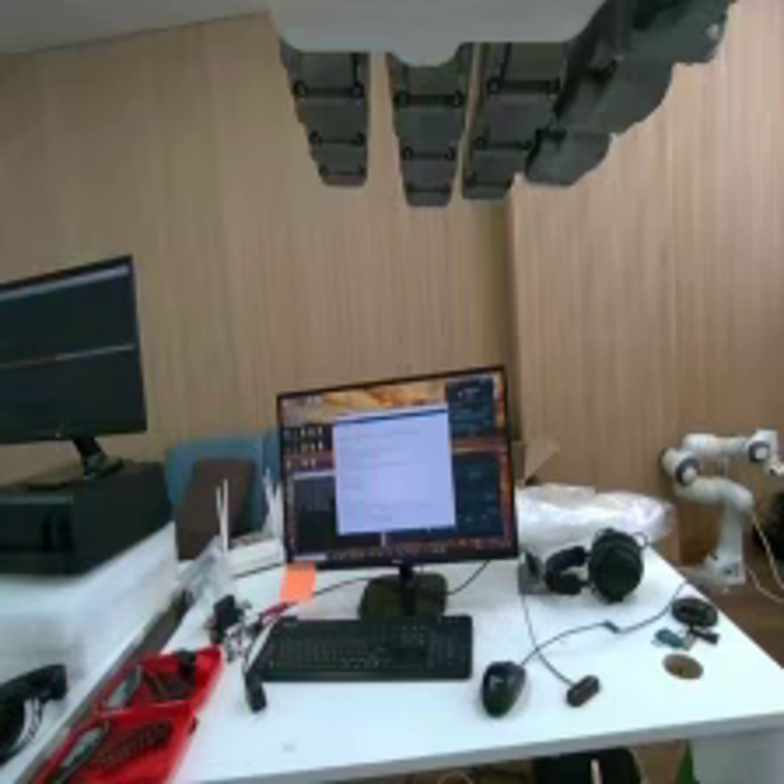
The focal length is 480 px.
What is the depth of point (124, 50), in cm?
264.6
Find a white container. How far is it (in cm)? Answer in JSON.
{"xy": [78, 621], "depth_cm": 99.8}
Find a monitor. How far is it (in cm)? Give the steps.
Position in the image: (404, 474)
Edges: (285, 502), (512, 485)
Span in the image = √((512 - 285)² + (502 - 485)²) = 228 px
Actual span ≈ 52.0 cm
Depth = focal length × actual span / span in the image = 480 × 52.0 / 228 = 109.5 cm
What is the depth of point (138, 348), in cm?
115.0
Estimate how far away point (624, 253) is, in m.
2.474
